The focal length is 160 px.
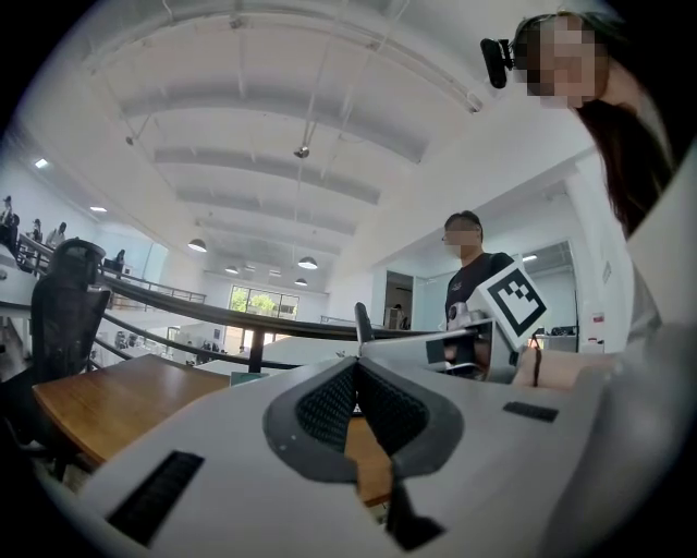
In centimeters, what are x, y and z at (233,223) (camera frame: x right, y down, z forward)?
(-373.5, -177.1, 442.3)

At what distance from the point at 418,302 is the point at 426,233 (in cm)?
249.0

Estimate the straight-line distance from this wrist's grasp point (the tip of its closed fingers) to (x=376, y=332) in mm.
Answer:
847

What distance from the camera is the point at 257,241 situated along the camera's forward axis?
5.092m

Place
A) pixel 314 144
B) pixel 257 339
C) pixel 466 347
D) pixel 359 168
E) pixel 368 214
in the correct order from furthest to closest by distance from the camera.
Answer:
pixel 368 214 → pixel 359 168 → pixel 314 144 → pixel 257 339 → pixel 466 347

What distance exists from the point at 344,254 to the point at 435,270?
9.327 feet

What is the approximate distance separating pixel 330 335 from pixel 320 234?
4472 mm

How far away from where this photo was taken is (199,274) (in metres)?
4.844

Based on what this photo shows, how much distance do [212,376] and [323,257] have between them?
5.625 metres

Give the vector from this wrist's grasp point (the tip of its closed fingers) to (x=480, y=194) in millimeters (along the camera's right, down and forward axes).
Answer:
(1316, -930, 1214)

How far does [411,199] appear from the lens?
2483 millimetres

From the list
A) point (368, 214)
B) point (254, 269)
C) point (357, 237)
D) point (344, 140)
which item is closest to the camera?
point (344, 140)

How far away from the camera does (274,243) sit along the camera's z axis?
17.174ft

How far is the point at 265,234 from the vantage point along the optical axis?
16.031 ft

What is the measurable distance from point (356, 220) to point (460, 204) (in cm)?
300.7

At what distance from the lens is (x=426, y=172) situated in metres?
2.153

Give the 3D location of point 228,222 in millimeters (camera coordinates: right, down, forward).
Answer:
(-3929, -1816, 4379)

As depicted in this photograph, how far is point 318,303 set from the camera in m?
6.080

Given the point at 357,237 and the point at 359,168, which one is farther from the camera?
the point at 357,237

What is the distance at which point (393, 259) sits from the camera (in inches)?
122.21

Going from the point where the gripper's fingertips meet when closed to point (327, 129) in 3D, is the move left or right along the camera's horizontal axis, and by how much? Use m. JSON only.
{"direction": "left", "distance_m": 0.361}

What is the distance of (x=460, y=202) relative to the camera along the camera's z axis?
1.580 m

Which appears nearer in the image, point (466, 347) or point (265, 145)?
point (466, 347)

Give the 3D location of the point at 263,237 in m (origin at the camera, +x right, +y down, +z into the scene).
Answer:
(-2.845, -1.376, 4.834)

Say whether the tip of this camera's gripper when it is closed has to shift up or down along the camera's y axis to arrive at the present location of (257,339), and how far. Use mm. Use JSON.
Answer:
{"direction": "down", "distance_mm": 235}

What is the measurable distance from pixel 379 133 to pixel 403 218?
143.0 centimetres

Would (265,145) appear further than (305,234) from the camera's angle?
No
